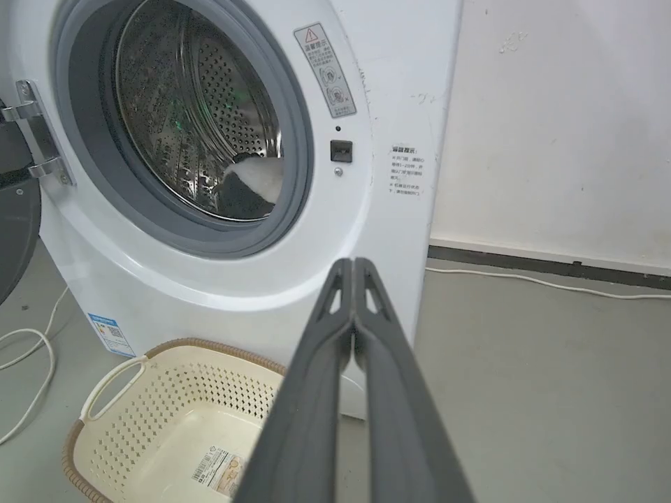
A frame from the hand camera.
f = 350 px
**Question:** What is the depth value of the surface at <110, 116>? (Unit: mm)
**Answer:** 483 mm.

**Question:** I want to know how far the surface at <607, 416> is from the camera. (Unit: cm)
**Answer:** 58.6 cm.

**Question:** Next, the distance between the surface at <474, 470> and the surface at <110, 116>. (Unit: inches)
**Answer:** 29.9 in.

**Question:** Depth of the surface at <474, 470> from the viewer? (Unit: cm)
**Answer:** 52.5 cm.

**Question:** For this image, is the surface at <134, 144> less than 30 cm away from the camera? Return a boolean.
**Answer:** False

